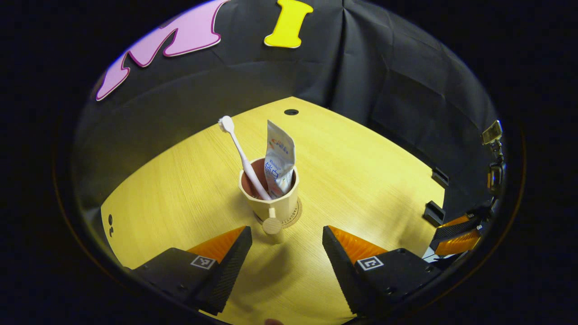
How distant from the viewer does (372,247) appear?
83mm

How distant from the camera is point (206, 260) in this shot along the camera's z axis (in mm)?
60

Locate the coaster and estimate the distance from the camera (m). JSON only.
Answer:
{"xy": [296, 217], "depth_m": 0.237}

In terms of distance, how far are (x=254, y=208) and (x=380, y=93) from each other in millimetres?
807

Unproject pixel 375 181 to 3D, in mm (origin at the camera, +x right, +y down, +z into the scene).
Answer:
(196, 40, 285)

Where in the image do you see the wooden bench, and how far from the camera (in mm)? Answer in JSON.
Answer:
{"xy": [361, 180], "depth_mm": 288}

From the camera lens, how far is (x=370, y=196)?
10.20 inches

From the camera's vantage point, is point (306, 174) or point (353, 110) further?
point (353, 110)

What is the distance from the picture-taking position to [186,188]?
268 millimetres

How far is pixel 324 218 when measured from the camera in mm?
234

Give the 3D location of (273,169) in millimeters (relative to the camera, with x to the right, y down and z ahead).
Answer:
(-18, 6, 172)

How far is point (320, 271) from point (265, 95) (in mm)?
619

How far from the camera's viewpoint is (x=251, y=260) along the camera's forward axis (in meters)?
0.18

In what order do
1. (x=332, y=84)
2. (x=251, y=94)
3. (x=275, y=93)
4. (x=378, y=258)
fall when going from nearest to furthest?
1. (x=378, y=258)
2. (x=251, y=94)
3. (x=275, y=93)
4. (x=332, y=84)

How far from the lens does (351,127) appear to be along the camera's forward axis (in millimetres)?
430

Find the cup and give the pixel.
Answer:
(271, 198)

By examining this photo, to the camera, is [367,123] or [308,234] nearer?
[308,234]

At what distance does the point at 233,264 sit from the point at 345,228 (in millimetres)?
203

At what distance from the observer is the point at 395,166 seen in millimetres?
314

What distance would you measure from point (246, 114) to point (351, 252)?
53.7cm
